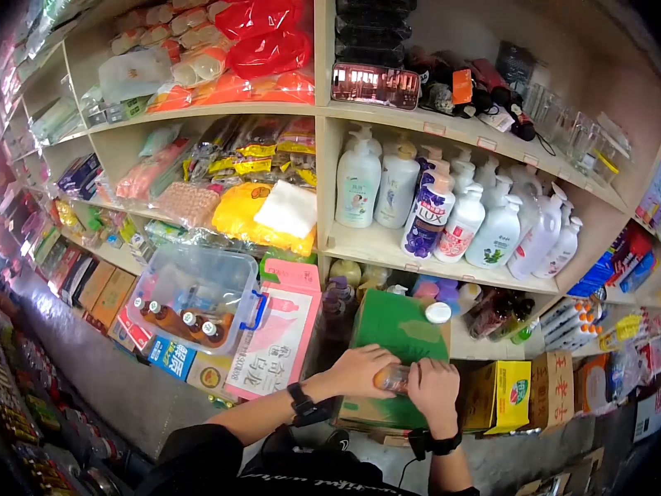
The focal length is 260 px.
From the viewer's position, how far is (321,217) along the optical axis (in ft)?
1.87

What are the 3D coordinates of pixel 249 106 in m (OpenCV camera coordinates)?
(-0.152, -0.265, 0.409)

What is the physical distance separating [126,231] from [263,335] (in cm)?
99.3

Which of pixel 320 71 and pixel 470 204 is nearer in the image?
pixel 320 71

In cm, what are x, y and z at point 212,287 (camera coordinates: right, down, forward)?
(-45.6, 15.8, 90.4)

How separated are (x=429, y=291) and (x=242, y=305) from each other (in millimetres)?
574

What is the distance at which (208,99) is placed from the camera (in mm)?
412

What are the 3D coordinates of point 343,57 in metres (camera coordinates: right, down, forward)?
(0.025, -0.318, 0.339)

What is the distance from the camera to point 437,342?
0.51 m

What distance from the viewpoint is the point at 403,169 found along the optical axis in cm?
57.0

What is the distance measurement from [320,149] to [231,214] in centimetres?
33.8

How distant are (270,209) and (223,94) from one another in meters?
0.32

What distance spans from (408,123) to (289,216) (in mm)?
378

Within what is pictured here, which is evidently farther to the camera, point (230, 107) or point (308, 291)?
point (308, 291)

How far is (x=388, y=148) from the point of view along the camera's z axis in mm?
625

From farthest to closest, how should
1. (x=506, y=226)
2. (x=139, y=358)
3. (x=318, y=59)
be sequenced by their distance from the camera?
1. (x=139, y=358)
2. (x=506, y=226)
3. (x=318, y=59)

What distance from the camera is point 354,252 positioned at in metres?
0.66

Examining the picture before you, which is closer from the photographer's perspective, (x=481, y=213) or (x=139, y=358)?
(x=481, y=213)

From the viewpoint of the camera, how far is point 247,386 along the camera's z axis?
0.49 m

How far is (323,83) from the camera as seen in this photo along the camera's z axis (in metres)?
0.34

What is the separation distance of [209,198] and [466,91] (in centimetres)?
74.9

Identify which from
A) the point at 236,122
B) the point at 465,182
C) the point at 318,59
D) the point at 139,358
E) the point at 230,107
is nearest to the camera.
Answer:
the point at 318,59

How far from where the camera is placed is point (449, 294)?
2.478 ft
